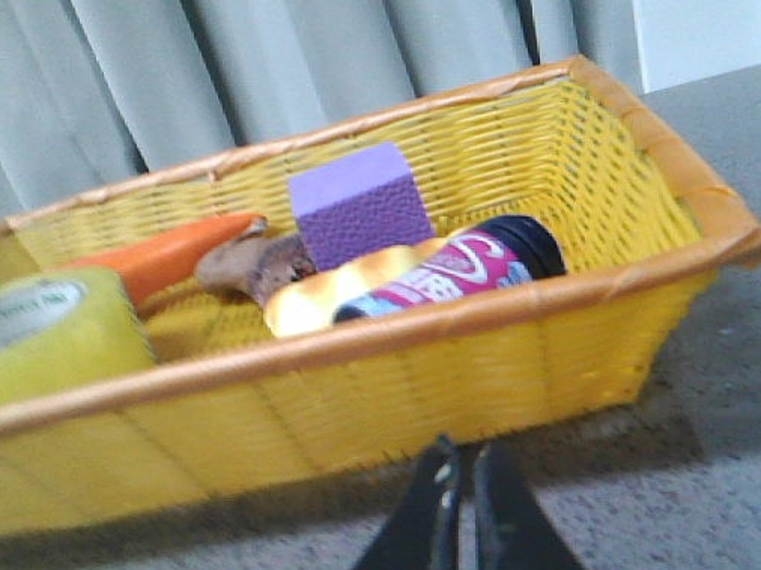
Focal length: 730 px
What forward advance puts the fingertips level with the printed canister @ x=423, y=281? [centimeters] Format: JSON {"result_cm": 13.7}
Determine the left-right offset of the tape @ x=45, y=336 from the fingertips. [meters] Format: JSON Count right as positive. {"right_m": -0.165}
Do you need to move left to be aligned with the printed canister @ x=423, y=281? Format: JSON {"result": true}
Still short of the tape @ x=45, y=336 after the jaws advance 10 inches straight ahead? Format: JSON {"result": false}
